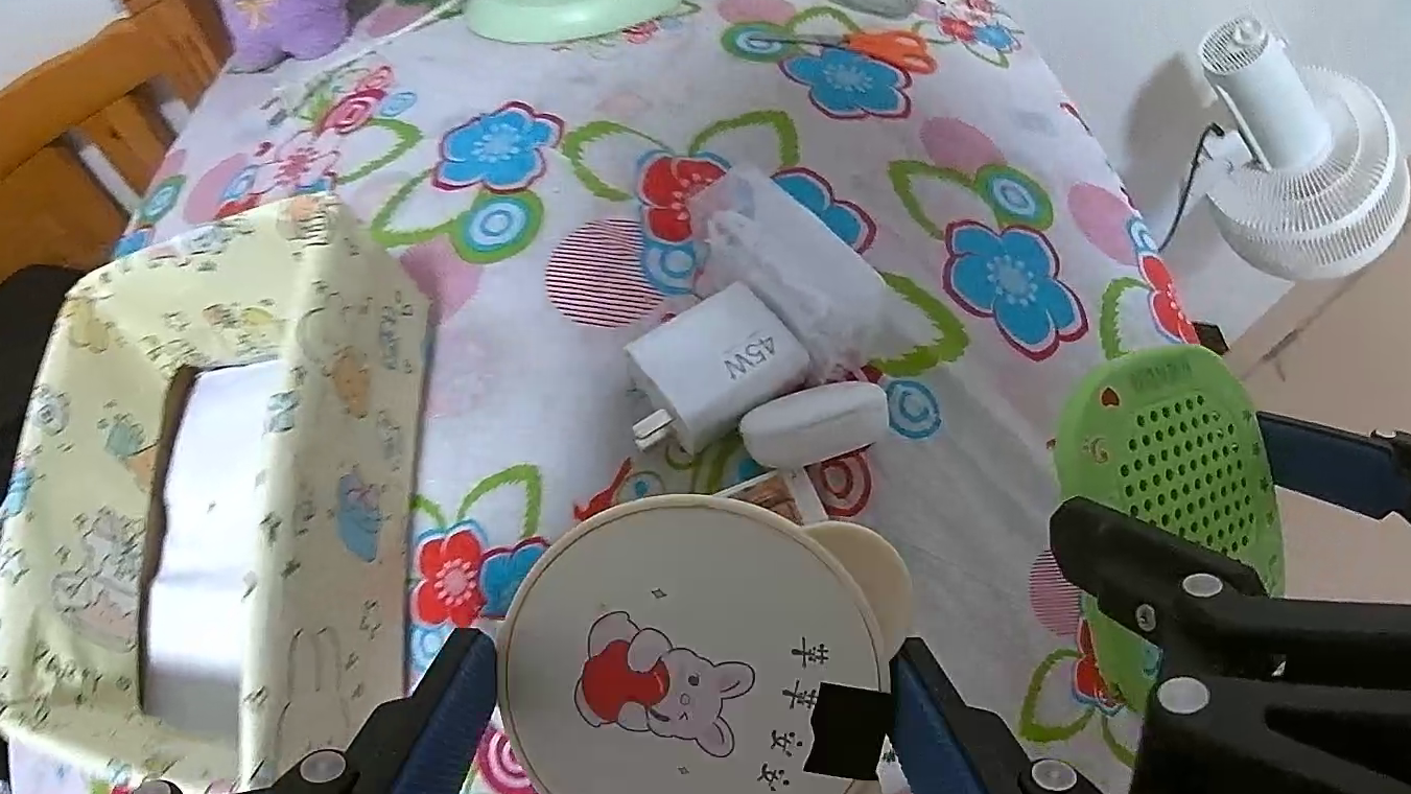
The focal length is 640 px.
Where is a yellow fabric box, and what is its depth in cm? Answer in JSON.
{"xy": [197, 453], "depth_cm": 24.8}
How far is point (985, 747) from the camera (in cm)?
8.0
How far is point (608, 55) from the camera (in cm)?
35.3
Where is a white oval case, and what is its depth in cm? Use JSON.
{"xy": [814, 422], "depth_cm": 21.8}
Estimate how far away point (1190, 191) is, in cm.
48.9
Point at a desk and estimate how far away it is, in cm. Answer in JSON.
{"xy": [573, 286], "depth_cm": 28.2}
